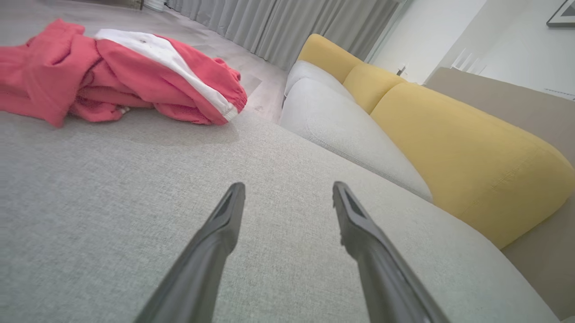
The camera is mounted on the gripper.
Prompt: Estimate depth: the spot at 159,106.
Response: Approx. 26.3 centimeters.

Prompt: What's the range from the camera to the spot at 93,283?
Response: Approx. 13.3 centimeters.

Prompt: Depth estimate for the spot at 376,64, please.
Response: Approx. 289.1 centimeters.

Prompt: Please tell me the depth of the spot at 380,152 as seen from the camera.
Response: Approx. 78.0 centimeters.

Prompt: Is the spot at 218,215 in front of the spot at 494,124, as seen from the camera? Reply YES or NO.
Response: YES.

Prompt: Tell me the distance between the spot at 376,64 and the spot at 159,106.
Response: Approx. 323.9 centimeters.

Prompt: In this picture, how far from the camera is the spot at 342,68?
Response: Approx. 265.8 centimeters.

